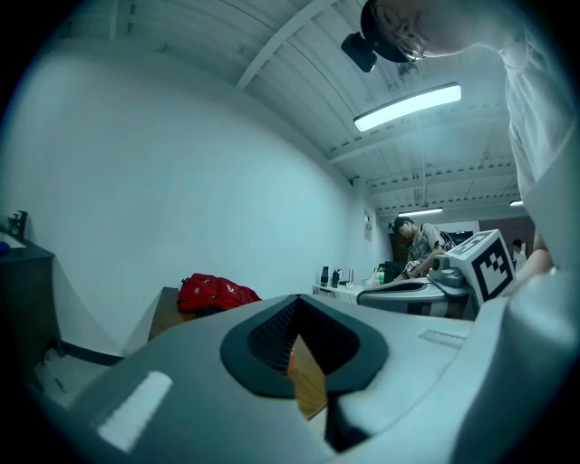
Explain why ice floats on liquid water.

Ice floats because it is less dense than liquid water.

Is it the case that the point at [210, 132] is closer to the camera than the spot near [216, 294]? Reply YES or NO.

NO.

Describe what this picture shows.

A fisheye view of a room with pale walls, showing a black gripper over a light surface, a red fabric item by the wall, a person leaning in at the upper right and another person at a table in the background.

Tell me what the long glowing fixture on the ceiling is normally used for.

Lighting the room

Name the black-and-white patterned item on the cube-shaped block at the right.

A square fiducial marker

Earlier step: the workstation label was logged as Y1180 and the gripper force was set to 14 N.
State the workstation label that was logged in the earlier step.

The workstation label was logged as Y1180.

